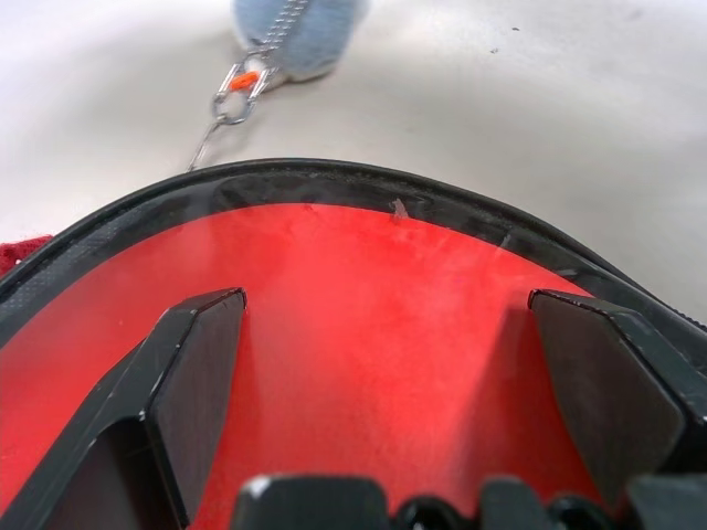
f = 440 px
Does the surface at (52, 334) lie farther from the camera than the surface at (128, 157)? Reply YES or NO. NO
closest to cam between the surface at (616, 23) and the surface at (276, 295)? surface at (276, 295)
What is the Euclidean distance between the surface at (616, 23) and the surface at (615, 361)? (in centimeters) Leave out the unit. 21.1
